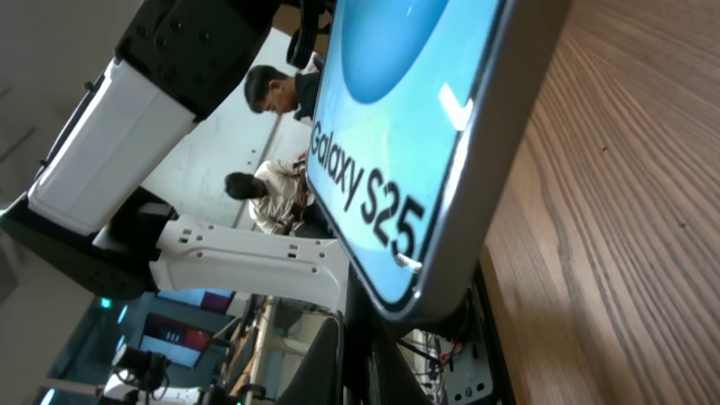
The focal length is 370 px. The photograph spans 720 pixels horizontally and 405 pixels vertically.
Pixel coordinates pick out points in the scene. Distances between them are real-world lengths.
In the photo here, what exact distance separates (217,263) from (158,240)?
5.8cm

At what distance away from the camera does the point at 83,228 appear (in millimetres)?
297

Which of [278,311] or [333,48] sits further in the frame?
[278,311]

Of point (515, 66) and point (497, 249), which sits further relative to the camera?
point (497, 249)

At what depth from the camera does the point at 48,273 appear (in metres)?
2.96

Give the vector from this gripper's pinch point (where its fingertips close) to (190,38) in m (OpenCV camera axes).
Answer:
(-0.085, -0.119, 0.092)

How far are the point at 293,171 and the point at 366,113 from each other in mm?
2386

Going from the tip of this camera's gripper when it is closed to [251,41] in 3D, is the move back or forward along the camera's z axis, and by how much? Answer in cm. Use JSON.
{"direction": "forward", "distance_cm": 9.7}

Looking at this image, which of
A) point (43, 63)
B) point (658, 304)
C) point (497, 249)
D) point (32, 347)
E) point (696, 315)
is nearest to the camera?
point (696, 315)

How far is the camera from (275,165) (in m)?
2.44

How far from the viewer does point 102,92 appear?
21.7 cm

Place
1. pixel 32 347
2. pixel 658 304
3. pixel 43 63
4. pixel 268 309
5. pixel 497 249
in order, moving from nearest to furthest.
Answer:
pixel 658 304, pixel 497 249, pixel 268 309, pixel 43 63, pixel 32 347

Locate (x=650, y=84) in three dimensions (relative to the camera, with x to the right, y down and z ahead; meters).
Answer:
(0.269, -0.106, 0.329)

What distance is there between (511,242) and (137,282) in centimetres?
39.0

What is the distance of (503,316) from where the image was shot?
39.4 centimetres

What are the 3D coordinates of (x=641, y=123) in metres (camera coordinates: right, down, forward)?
(0.256, -0.070, 0.324)

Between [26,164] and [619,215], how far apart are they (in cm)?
349.5

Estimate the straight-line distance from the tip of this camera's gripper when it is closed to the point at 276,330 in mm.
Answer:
1464

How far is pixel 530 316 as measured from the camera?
0.36 metres

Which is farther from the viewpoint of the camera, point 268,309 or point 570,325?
point 268,309

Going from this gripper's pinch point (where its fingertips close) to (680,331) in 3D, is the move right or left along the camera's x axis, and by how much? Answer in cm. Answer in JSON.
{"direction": "right", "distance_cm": 22.2}

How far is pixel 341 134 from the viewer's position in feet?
0.24

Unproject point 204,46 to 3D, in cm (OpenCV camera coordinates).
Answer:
(-8.0, -8.1, 19.0)

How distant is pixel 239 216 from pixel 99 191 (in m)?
2.83

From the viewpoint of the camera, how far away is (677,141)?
11.46 inches

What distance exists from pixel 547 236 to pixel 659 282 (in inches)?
4.53

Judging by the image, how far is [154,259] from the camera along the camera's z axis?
0.33 metres
